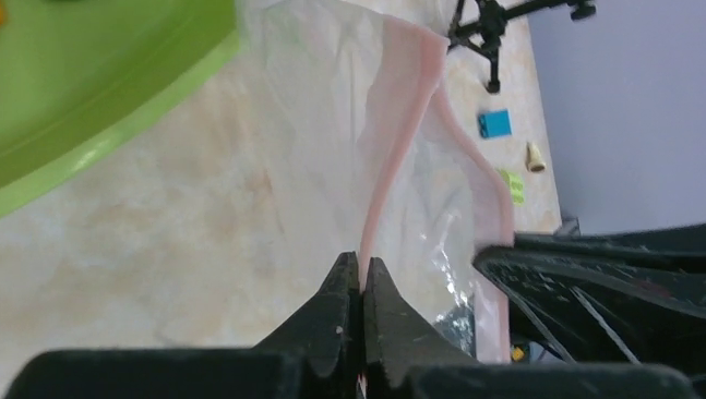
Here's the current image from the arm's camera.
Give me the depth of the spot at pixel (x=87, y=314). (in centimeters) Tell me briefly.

Estimated at 24.5 cm.

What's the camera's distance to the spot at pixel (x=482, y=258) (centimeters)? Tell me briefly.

It's roughly 18.1 cm from the lens.

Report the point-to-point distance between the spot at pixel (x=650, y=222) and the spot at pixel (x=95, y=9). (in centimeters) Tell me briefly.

78.2 cm

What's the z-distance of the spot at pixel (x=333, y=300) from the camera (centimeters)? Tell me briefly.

10.3 cm, roughly.

